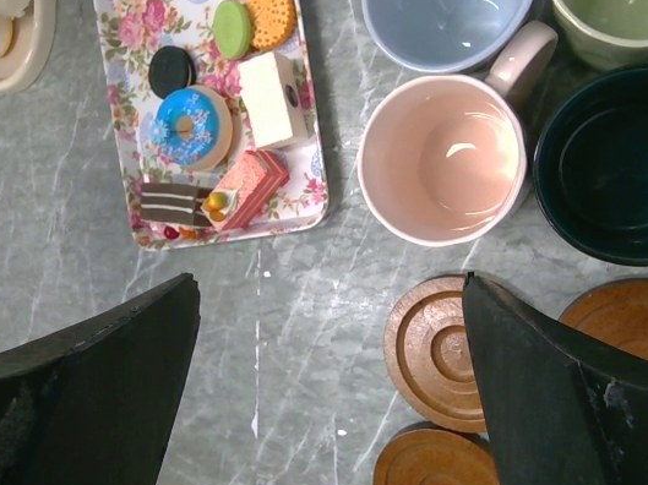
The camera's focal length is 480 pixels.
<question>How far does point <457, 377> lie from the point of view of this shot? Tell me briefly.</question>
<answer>Approximately 13.2 inches.</answer>
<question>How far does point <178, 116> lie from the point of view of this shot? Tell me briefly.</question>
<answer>Approximately 15.4 inches.</answer>
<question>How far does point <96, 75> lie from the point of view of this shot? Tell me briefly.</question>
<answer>Approximately 19.0 inches.</answer>
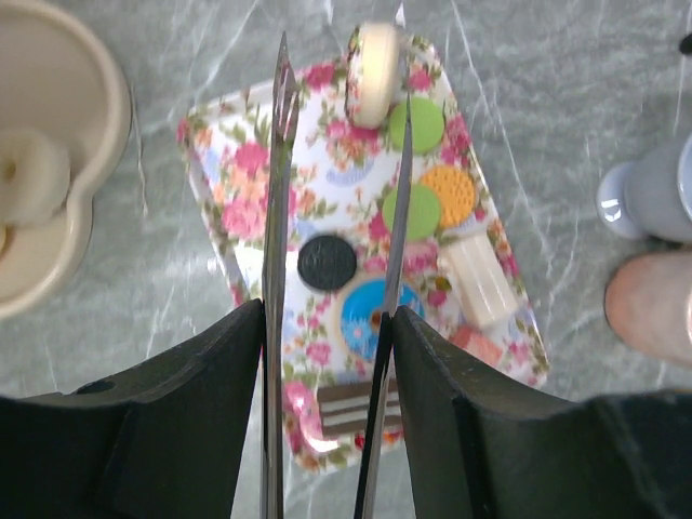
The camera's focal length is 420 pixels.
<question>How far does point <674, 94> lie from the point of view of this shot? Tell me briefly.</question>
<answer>Approximately 13.8 inches.</answer>
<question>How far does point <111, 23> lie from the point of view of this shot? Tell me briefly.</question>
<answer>Approximately 13.1 inches.</answer>
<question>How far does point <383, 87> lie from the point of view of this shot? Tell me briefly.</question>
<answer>Approximately 10.9 inches.</answer>
